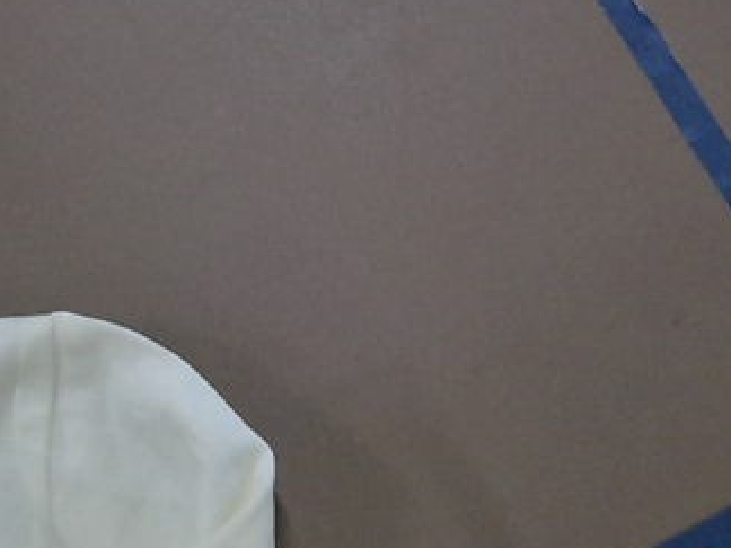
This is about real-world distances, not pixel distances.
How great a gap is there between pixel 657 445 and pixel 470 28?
0.13 metres

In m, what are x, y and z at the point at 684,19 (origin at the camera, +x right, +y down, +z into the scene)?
(0.089, -0.072, 0.304)

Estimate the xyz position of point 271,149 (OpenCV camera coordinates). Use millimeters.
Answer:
(-27, -35, 297)

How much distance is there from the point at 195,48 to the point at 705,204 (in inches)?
5.90

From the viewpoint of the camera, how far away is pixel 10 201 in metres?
0.29

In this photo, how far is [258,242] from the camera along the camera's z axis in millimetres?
290

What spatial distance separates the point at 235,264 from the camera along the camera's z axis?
0.29 meters

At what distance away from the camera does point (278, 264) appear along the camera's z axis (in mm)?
289

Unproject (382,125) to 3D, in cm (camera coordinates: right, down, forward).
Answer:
(0.5, -4.2, 29.8)

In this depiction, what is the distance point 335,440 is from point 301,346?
2.7 centimetres

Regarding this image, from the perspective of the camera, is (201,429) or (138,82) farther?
(138,82)

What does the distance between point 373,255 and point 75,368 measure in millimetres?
88

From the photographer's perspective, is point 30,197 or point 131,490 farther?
point 30,197

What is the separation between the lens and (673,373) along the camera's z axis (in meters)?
0.28

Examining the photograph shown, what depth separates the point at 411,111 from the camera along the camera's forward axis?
299 mm

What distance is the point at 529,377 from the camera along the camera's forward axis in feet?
0.92

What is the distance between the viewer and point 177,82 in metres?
0.30

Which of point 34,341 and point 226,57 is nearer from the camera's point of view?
point 34,341

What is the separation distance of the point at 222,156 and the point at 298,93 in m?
0.03

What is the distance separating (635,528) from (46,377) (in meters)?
0.16

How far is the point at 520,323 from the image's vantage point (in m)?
0.28
